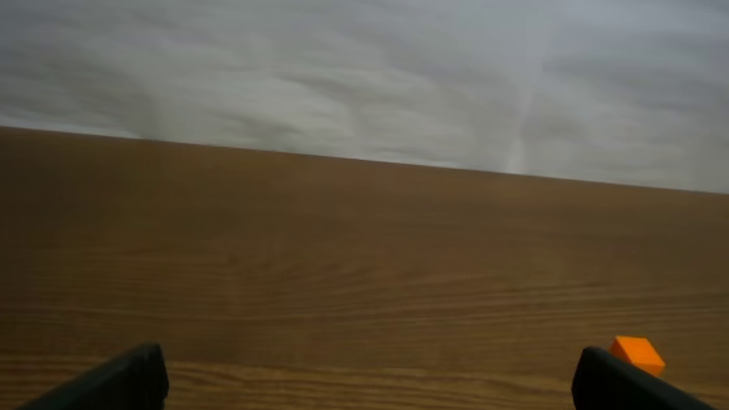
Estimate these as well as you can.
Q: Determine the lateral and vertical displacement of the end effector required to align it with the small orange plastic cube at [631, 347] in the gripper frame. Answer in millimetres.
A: Right by 198 millimetres, down by 159 millimetres.
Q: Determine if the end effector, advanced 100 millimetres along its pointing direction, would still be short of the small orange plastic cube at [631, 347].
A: Yep.
